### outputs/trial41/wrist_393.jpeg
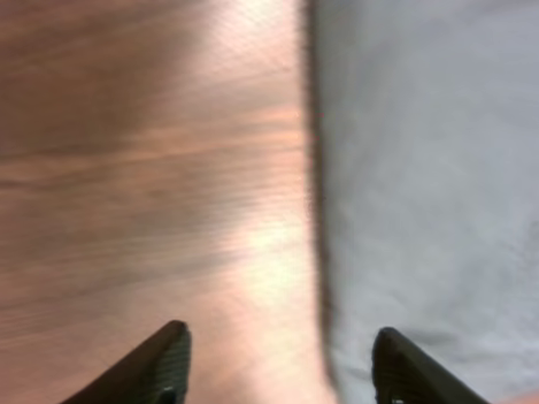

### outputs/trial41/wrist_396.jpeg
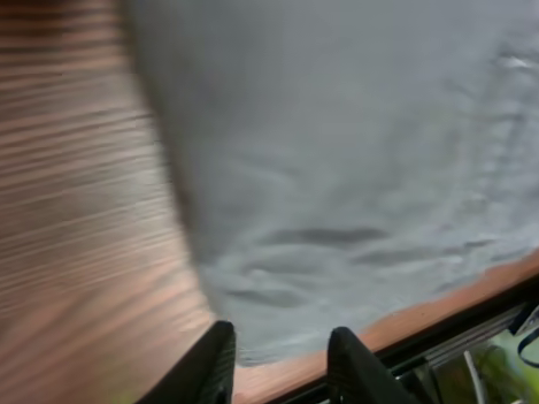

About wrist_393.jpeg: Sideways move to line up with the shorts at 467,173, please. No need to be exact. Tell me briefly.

Maybe 109mm to the right.

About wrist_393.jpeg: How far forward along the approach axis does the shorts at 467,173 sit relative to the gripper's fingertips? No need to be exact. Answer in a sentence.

That'd be 137mm.

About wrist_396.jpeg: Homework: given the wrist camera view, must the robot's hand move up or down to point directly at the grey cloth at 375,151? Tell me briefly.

Should be up.

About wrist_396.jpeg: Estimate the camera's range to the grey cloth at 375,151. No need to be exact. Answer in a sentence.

I'd say 179mm.

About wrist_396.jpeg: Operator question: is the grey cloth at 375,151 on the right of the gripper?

Yes.

